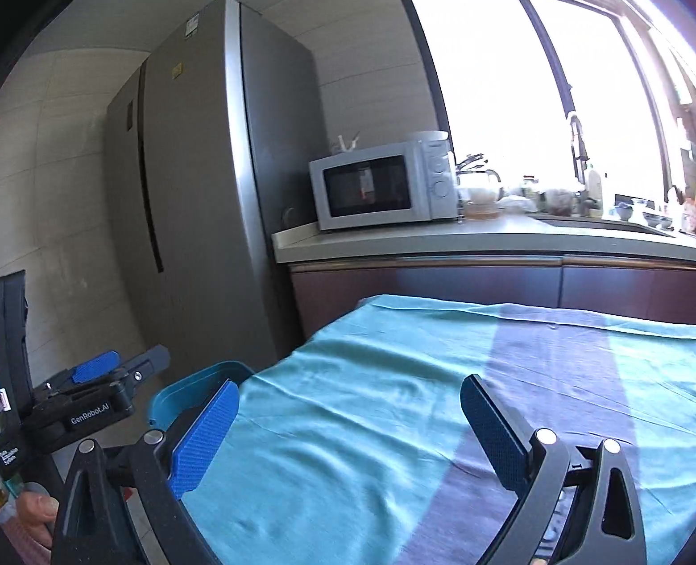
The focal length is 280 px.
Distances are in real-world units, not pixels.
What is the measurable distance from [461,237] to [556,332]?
0.341m

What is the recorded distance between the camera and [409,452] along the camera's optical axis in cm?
17.4

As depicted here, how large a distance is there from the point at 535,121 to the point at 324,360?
1.348 m

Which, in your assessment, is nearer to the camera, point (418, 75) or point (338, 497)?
point (338, 497)

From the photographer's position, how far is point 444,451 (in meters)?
0.167

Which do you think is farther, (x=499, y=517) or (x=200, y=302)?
(x=200, y=302)

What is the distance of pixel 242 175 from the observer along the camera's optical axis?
0.648m

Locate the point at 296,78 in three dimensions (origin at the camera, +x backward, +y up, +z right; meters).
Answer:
(-0.879, 0.839, -0.208)

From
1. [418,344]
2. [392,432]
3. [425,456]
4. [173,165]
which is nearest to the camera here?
[425,456]

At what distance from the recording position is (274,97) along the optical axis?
752mm

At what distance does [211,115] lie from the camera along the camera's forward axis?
0.590 m

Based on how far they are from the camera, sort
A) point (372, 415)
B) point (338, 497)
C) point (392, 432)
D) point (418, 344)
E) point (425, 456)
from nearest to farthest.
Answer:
point (338, 497), point (425, 456), point (392, 432), point (372, 415), point (418, 344)

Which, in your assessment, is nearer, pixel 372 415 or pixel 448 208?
pixel 372 415

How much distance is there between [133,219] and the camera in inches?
33.61

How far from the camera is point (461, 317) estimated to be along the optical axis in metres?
0.363

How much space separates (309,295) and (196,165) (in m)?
0.517

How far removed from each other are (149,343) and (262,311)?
0.887 meters

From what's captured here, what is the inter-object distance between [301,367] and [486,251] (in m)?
0.480

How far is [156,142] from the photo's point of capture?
0.689 m

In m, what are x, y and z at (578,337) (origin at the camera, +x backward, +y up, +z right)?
(-0.250, -0.062, 0.291)

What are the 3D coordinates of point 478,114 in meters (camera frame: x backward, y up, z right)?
(-0.975, 0.780, 0.586)

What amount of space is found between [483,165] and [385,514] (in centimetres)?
115.9

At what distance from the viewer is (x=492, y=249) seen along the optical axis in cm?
55.1
